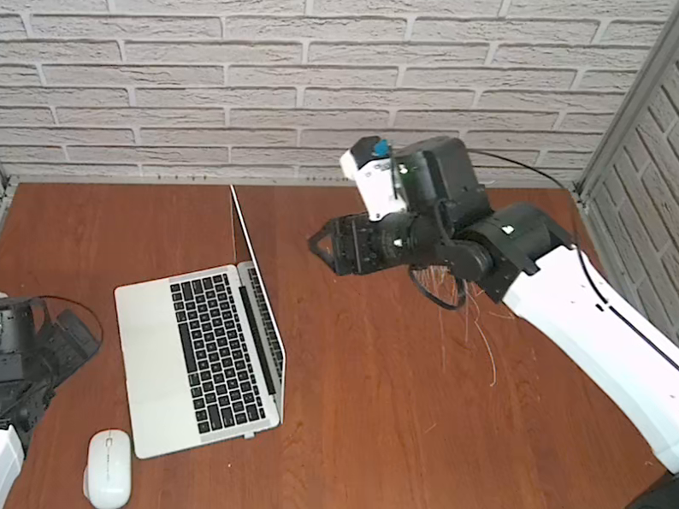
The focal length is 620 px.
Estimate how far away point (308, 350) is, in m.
1.00
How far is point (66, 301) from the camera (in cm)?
70.7
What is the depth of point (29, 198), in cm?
122.0
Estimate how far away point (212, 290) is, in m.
1.06
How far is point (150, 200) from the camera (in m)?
1.21
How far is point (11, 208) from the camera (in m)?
1.20
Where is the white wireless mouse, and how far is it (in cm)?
(108, 476), 84.2 cm
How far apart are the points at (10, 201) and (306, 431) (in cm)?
72.7
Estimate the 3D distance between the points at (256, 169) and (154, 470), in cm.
61.7
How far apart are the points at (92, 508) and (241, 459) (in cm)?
21.1
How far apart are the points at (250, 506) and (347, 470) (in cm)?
14.7
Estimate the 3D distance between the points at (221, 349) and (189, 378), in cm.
7.0
